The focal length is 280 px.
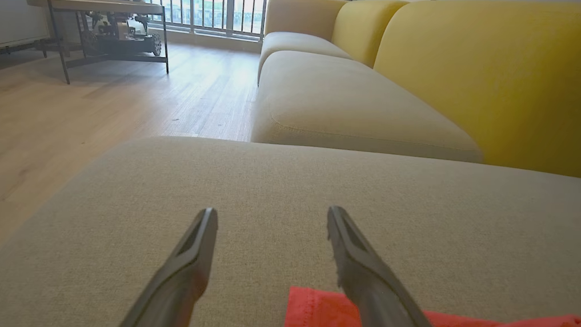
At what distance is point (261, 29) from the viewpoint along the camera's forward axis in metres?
3.270

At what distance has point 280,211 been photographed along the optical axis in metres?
0.290

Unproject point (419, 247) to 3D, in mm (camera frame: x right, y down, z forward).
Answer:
(123, 80, 272)

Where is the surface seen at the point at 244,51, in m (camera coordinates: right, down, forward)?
(-0.507, -1.243, 3.075)

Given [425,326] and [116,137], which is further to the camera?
[116,137]

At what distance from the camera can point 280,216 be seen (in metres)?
0.282

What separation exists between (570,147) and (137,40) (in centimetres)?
270.3

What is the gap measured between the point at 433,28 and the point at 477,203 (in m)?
0.935

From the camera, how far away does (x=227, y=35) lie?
10.744ft

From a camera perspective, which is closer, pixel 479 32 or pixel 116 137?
pixel 479 32

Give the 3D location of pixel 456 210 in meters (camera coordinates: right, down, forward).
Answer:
(0.194, 0.055, 0.336)

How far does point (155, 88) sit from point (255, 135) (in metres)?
1.331

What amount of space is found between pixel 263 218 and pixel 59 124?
1.349 m

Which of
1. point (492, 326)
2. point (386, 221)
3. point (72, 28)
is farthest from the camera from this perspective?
point (72, 28)

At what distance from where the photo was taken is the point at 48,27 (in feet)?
6.322

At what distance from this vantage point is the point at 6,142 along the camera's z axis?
975 millimetres

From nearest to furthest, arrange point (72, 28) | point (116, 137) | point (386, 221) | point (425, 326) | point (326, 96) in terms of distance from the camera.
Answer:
point (425, 326)
point (386, 221)
point (326, 96)
point (116, 137)
point (72, 28)

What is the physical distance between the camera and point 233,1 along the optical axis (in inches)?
123.37

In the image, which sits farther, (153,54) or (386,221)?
(153,54)

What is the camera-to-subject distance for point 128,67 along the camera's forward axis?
204.3 centimetres

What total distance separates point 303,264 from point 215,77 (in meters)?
2.059

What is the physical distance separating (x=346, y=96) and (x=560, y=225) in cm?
58.4

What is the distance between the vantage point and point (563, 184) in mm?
440
